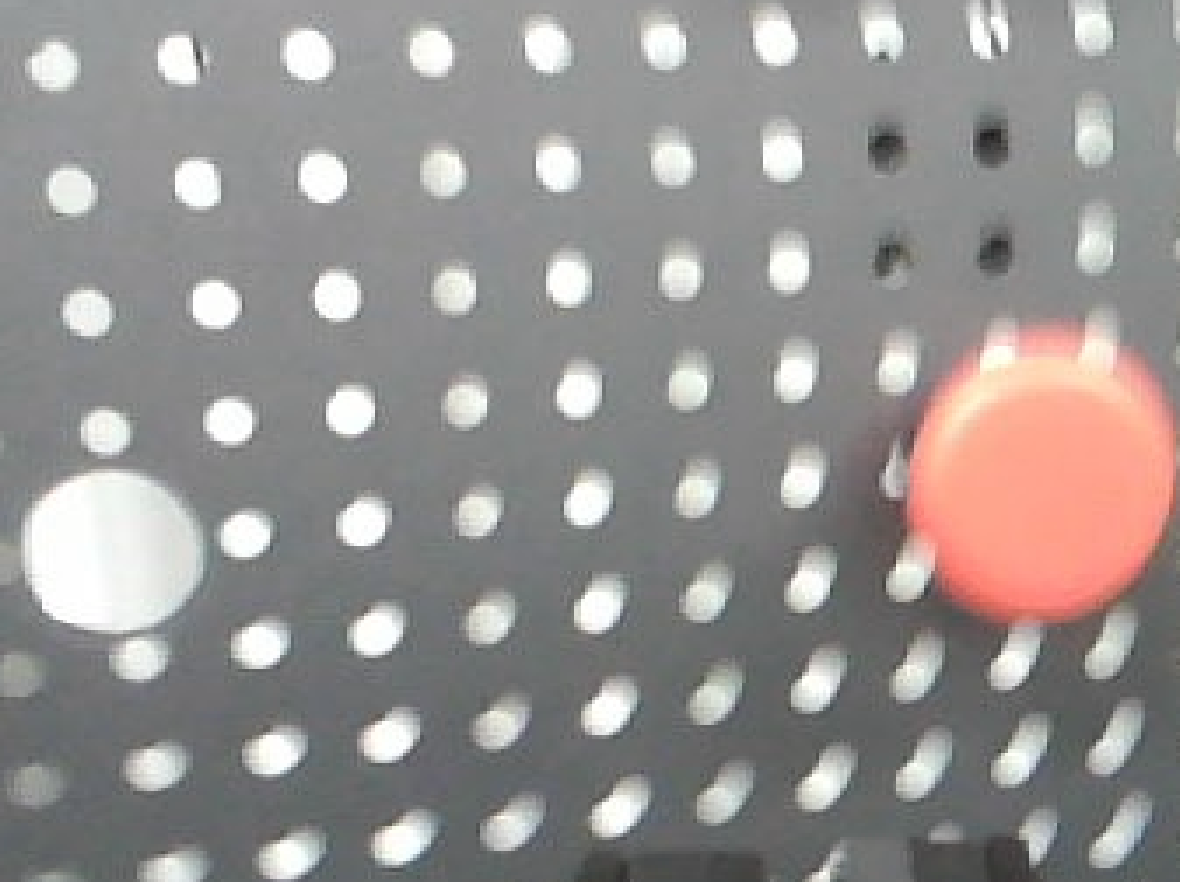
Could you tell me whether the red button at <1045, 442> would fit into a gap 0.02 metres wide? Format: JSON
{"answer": false}
